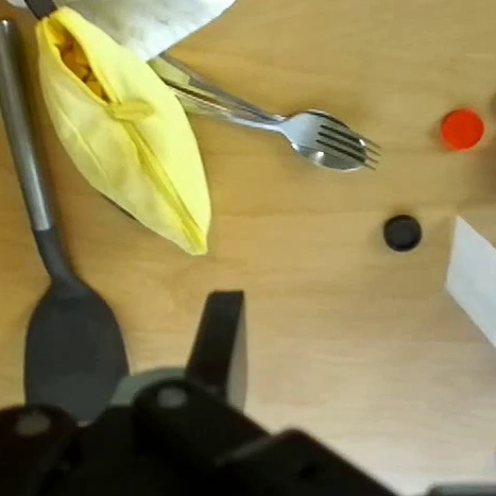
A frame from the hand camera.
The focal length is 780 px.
(1) If the picture stays fixed, which way must the frame move to put the yellow banana-shaped pouch in the centre, left or right?
Solution: left
(2) In which direction, left or right, would the yellow banana-shaped pouch travel across the frame if it were brought toward the middle?
Solution: right
